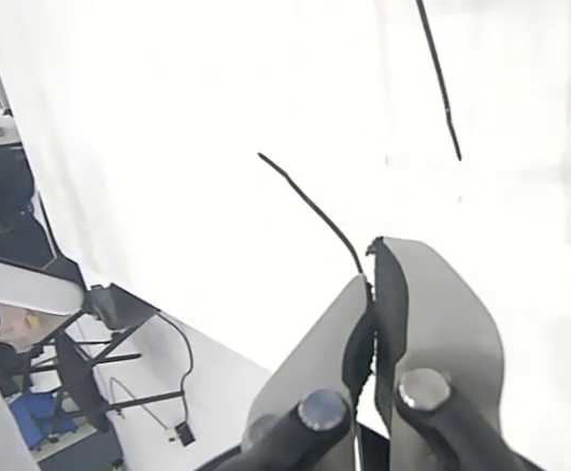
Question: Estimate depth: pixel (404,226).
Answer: Approximately 24.6cm

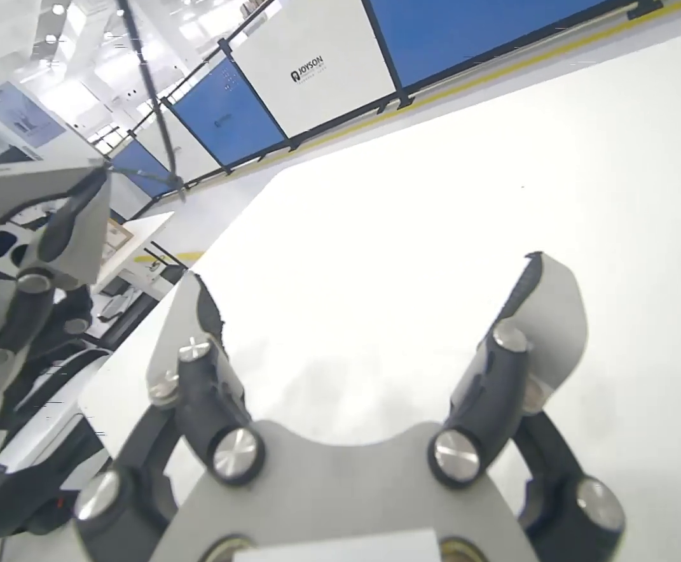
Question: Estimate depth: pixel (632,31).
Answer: Approximately 104.5cm

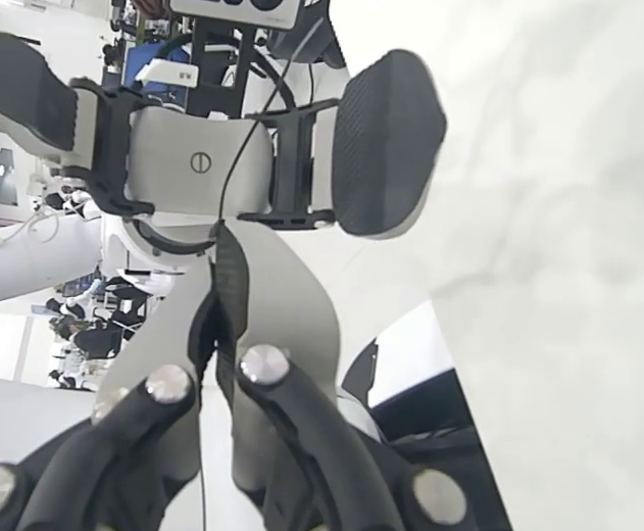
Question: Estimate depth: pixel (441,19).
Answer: Approximately 33.7cm

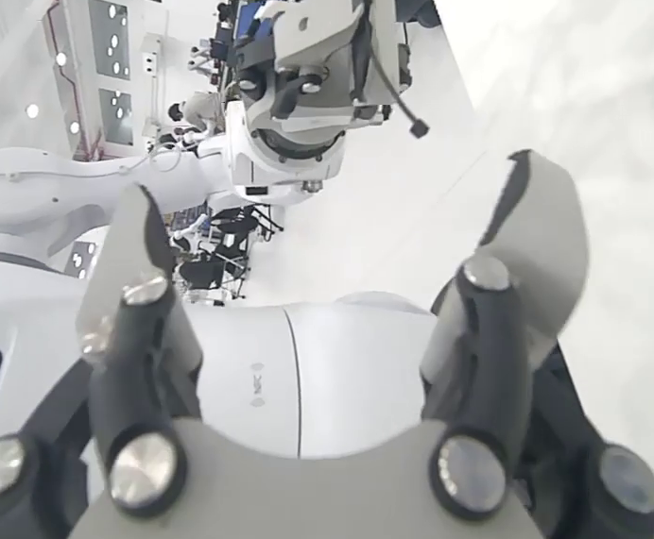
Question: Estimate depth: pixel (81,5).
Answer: Approximately 432.1cm

